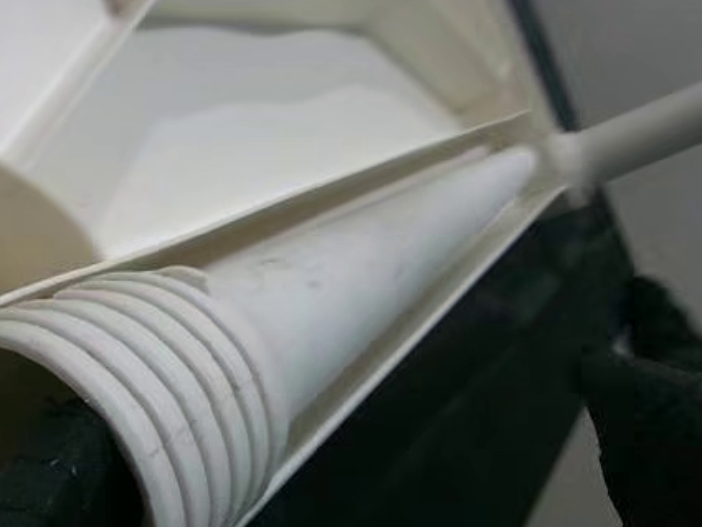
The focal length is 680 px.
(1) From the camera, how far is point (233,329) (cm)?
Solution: The distance between the lens and point (233,329) is 8.7 centimeters.
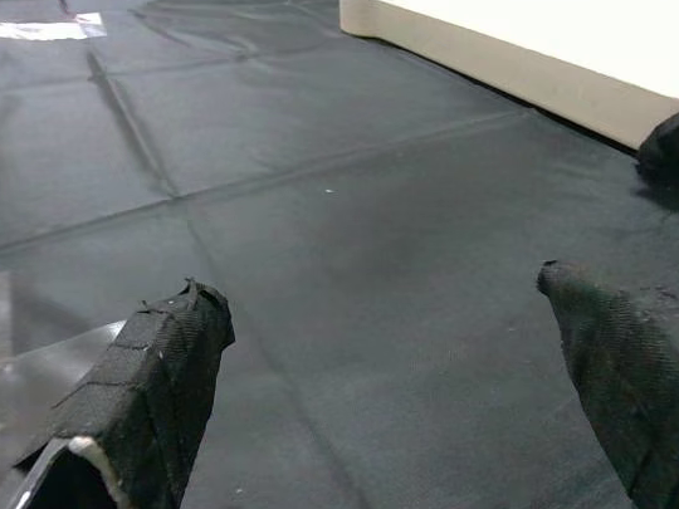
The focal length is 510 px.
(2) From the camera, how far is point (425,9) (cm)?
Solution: The distance between the lens and point (425,9) is 45.0 centimeters.
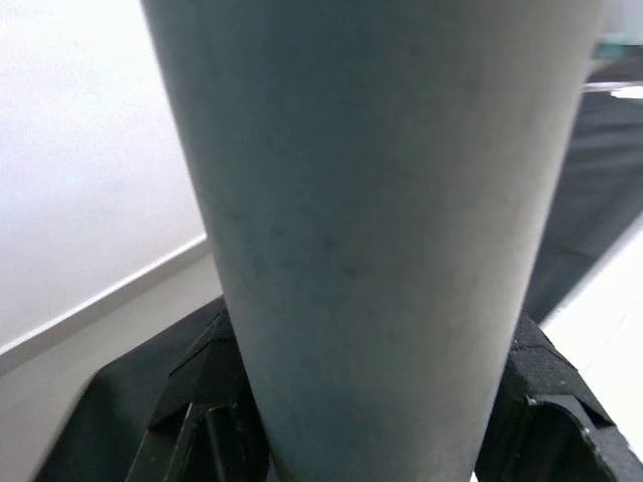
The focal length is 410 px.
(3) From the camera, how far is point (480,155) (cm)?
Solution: The distance between the lens and point (480,155) is 3.9 centimeters.
